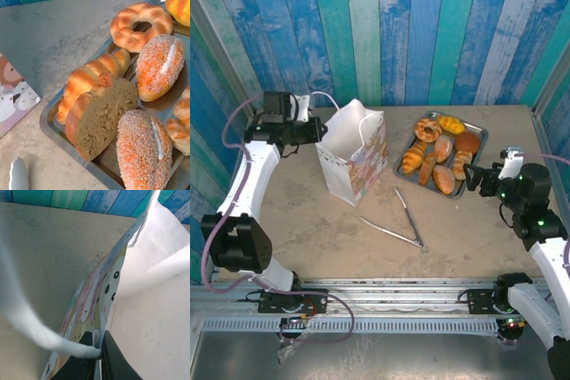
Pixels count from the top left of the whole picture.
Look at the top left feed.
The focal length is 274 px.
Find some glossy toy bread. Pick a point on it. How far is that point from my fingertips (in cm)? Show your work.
Where the fingertips would meet: pixel (102, 159), depth ~ 9.6 cm
Glossy toy bread: pixel (159, 65), depth ~ 36.6 cm
Ahead = object depth - fingertip depth = 36.6 - 9.6 = 27.0 cm
Right of the fingertips ~ 8.0 cm
Down from the fingertips ~ -3.4 cm
Distance = sqrt(ahead**2 + right**2 + down**2) = sqrt(27.0**2 + 8.0**2 + (-3.4)**2) = 28.4 cm
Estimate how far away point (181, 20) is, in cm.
45.3
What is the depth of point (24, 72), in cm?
53.3
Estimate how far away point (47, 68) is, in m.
0.517
